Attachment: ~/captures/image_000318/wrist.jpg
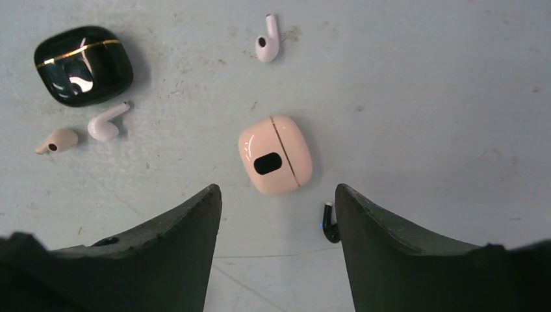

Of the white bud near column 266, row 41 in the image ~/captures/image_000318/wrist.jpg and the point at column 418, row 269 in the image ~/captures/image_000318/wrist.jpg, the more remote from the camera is the white bud near column 266, row 41 in the image ~/captures/image_000318/wrist.jpg.
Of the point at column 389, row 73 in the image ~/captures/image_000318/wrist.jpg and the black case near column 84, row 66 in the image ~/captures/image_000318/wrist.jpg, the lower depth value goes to the black case near column 84, row 66 in the image ~/captures/image_000318/wrist.jpg.
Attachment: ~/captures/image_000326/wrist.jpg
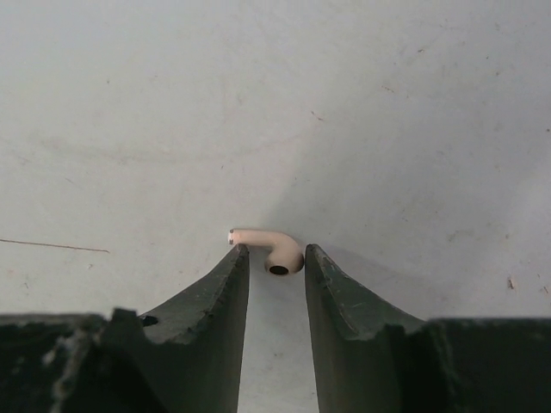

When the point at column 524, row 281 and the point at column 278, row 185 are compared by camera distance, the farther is the point at column 524, row 281.
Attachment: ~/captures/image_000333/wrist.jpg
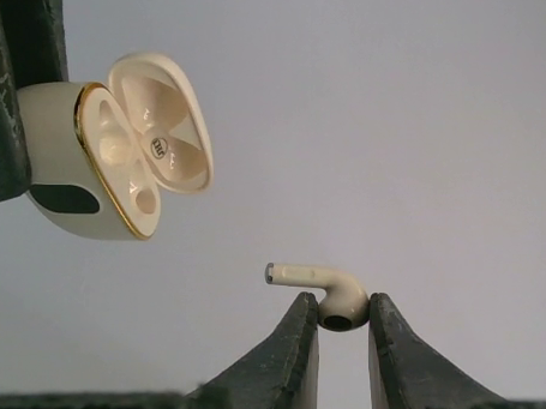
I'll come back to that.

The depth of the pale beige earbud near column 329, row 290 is 0.146m.
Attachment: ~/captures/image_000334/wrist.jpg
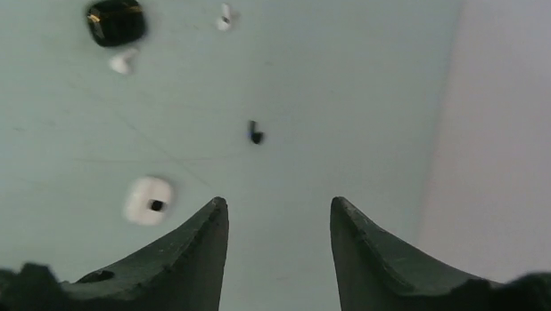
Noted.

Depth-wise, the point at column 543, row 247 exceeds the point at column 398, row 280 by 0.497m.
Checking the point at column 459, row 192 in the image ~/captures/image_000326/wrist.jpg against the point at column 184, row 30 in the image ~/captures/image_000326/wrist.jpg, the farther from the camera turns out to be the point at column 459, row 192 in the image ~/captures/image_000326/wrist.jpg.
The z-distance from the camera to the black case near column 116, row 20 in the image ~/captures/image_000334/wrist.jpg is 0.361m.
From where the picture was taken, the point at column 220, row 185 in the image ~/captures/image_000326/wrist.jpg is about 0.144m away.
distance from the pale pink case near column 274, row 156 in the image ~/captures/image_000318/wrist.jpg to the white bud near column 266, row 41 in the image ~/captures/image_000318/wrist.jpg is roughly 0.074m
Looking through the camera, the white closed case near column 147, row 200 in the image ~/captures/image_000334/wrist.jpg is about 0.411m away.
